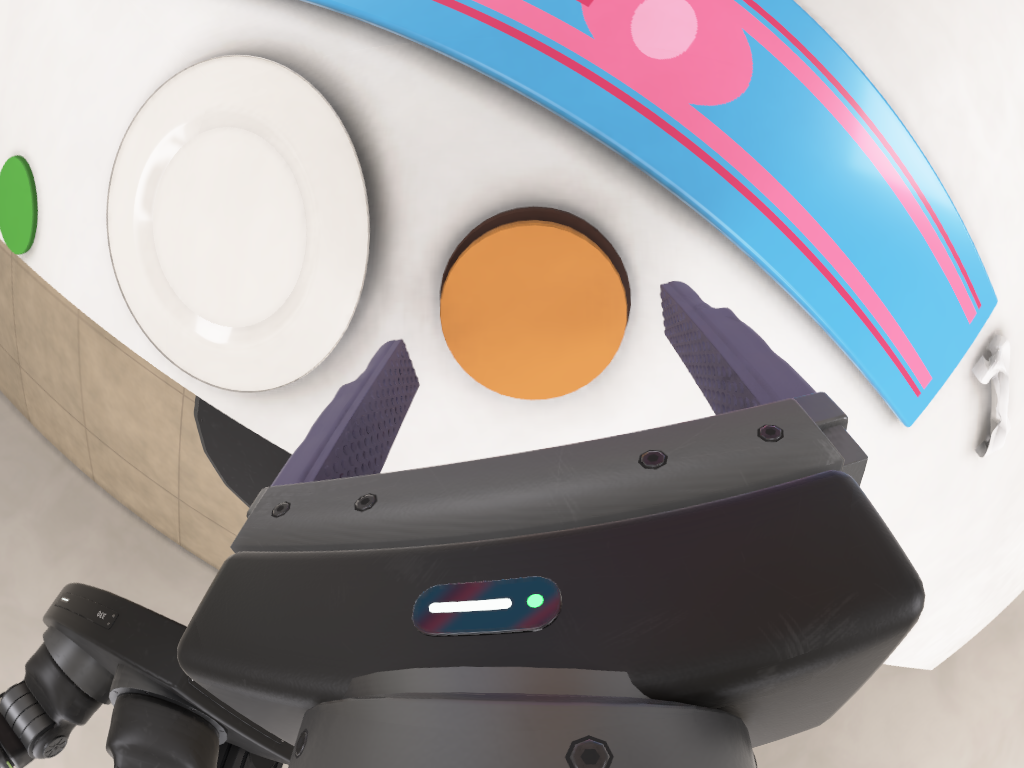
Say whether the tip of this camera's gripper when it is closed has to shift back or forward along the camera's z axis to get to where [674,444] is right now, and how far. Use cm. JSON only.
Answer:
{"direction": "back", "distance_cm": 11.6}

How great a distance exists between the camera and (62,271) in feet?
0.718

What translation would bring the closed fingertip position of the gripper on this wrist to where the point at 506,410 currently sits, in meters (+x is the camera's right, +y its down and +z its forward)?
(-0.012, 0.036, 0.072)

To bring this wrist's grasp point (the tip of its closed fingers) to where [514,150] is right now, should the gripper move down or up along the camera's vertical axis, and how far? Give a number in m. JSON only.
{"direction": "up", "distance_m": 0.089}

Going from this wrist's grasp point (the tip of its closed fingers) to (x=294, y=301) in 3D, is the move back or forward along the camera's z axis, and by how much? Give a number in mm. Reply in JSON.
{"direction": "forward", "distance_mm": 35}

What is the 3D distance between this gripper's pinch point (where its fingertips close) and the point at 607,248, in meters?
0.058

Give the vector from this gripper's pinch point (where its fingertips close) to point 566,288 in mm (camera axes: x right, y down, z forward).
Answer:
(16, -23, 13)

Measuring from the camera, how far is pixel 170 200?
194mm

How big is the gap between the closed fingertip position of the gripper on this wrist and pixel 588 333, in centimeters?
3.6

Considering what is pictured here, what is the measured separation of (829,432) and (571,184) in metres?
0.164

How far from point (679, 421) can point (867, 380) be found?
14.4 centimetres

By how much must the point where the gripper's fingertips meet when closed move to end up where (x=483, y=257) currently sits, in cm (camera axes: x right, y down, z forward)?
(-2.2, -3.6, 0.8)

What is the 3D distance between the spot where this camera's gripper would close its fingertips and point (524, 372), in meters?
0.038

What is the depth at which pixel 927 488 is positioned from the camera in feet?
0.913

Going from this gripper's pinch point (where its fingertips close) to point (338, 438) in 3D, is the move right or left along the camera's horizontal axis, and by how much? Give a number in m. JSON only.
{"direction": "left", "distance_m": 0.060}

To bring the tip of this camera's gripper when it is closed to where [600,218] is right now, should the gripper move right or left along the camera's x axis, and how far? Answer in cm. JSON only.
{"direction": "right", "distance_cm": 3.4}

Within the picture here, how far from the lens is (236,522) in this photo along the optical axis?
4.756ft

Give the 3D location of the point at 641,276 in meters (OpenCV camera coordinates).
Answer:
(0.066, -0.055, 0.214)

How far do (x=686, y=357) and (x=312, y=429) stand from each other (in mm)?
130

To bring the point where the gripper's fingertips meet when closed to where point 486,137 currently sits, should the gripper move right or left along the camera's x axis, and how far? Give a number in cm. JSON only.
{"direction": "left", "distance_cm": 2.1}
